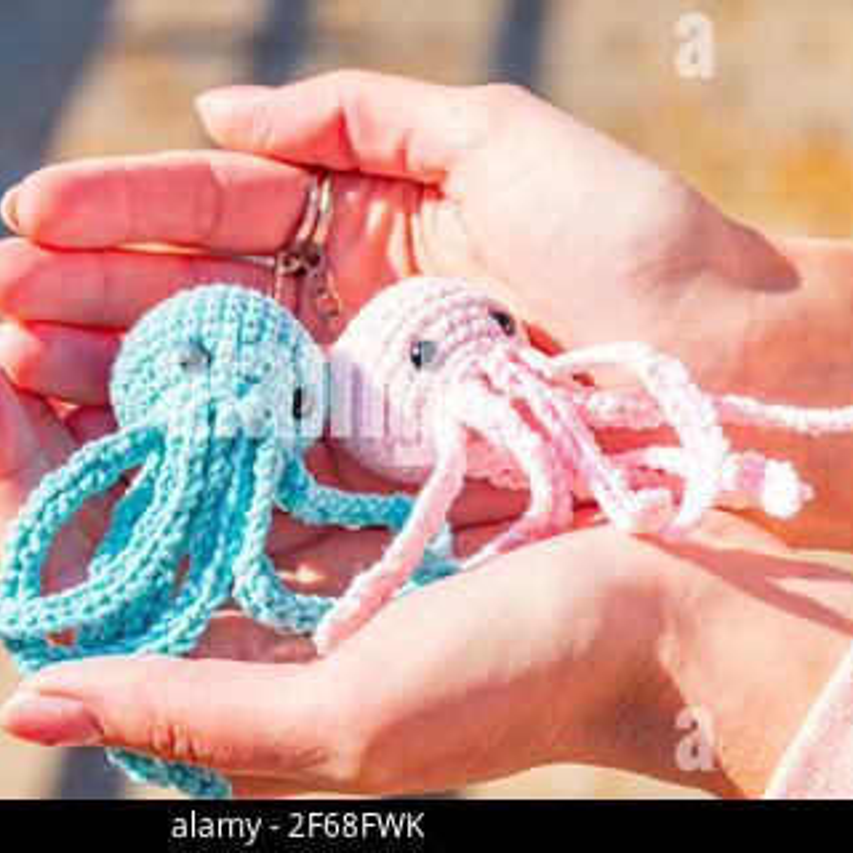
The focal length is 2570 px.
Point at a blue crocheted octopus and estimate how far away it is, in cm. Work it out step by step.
Pixel: (185, 499)
Edge pixels: (30, 670), (297, 323)
Size in pixels = sqrt((297 - 30)**2 + (670 - 323)**2) = 438 px
Real size ~ 8.5 cm
Distance from the camera = focal length * real size / size in pixels = 2570 * 8.5 / 438 = 49.9 cm
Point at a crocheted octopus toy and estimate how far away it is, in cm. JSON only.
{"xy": [534, 433], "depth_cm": 50.7}
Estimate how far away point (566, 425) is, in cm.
51.0
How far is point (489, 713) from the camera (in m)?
0.46
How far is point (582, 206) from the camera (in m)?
0.53
